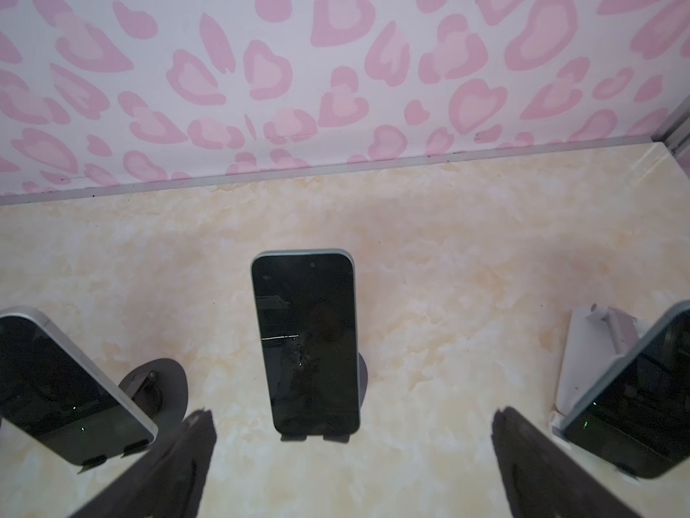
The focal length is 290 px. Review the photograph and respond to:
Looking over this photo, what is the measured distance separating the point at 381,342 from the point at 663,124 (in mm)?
504

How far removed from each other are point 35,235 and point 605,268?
759 millimetres

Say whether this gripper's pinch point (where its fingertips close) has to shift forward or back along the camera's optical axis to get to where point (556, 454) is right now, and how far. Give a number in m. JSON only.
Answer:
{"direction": "back", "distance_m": 0.024}

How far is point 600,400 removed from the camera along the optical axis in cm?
22.0

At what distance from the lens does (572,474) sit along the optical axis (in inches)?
2.54

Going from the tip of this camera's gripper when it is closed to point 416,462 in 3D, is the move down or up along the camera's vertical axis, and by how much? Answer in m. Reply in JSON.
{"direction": "down", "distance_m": 0.123}

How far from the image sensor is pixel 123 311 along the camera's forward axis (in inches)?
14.26

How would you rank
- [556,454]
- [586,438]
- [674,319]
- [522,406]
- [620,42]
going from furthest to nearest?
[620,42], [522,406], [586,438], [674,319], [556,454]

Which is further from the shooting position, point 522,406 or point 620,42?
point 620,42

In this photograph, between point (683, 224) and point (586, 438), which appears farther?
point (683, 224)

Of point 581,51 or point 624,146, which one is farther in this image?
point 624,146

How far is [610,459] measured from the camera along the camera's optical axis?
23.6 cm

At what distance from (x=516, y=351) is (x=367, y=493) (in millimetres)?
194

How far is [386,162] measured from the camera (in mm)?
439

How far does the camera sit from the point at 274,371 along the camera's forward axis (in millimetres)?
223

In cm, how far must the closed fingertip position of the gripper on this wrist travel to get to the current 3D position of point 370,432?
21.3

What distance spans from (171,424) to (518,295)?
39.1 centimetres

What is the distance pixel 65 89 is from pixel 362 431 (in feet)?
1.654

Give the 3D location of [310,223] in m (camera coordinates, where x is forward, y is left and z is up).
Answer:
(0.393, 0.046, 0.044)

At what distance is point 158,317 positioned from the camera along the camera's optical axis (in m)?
0.355

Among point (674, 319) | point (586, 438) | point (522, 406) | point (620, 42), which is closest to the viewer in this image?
point (674, 319)

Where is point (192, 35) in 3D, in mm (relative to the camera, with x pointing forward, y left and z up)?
(314, 163, 224)

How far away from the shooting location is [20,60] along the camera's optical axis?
1.087ft

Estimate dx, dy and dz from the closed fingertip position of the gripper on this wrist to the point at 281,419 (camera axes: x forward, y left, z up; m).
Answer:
(0.141, 0.052, -0.071)

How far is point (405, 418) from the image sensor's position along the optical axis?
28.0 centimetres

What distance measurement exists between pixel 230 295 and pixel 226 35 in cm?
27.0

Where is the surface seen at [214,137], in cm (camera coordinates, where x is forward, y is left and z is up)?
(41.7, 18.6, 16.3)
